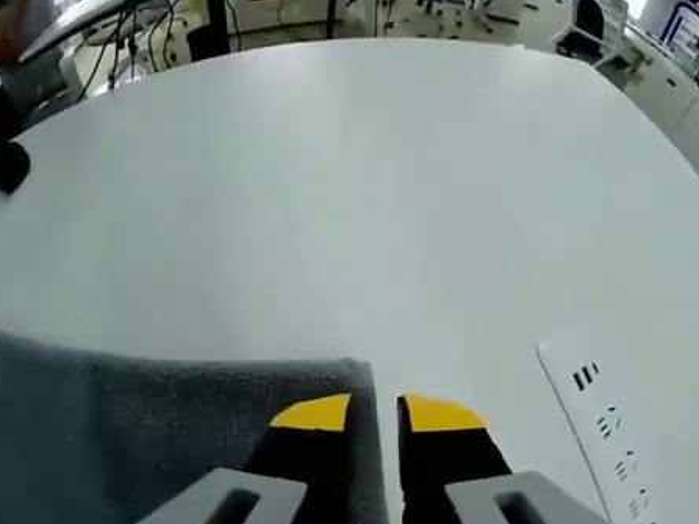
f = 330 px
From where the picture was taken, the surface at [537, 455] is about 15.1 cm away.
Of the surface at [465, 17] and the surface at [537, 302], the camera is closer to the surface at [537, 302].
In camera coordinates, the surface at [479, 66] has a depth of 39.3 cm.
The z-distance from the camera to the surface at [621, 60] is 137.4 cm.
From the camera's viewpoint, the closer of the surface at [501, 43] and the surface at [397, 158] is the surface at [397, 158].
